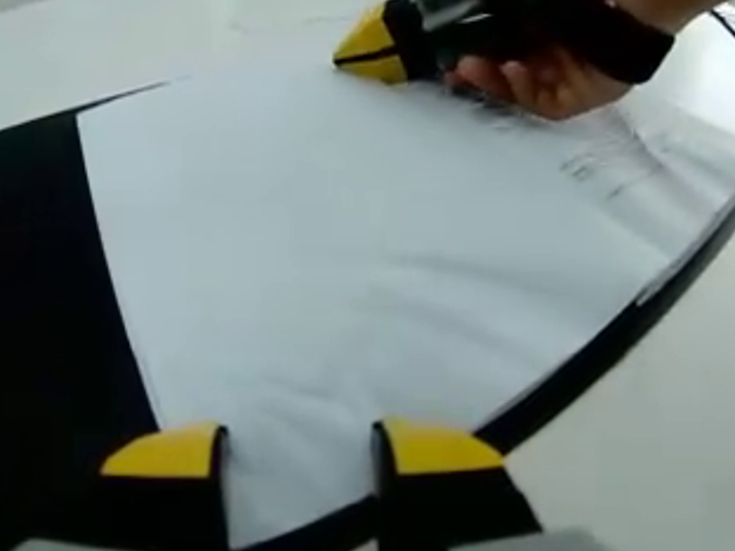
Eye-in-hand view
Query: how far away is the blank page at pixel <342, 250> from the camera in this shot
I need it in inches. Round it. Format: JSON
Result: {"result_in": 7}
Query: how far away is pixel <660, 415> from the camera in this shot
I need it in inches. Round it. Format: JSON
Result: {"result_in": 5}
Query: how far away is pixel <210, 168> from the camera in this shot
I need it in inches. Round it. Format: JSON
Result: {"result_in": 9}
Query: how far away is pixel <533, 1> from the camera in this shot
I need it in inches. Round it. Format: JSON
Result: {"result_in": 9}
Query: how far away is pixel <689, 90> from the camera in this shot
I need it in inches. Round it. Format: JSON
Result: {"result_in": 15}
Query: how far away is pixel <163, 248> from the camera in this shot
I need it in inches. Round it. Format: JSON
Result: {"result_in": 7}
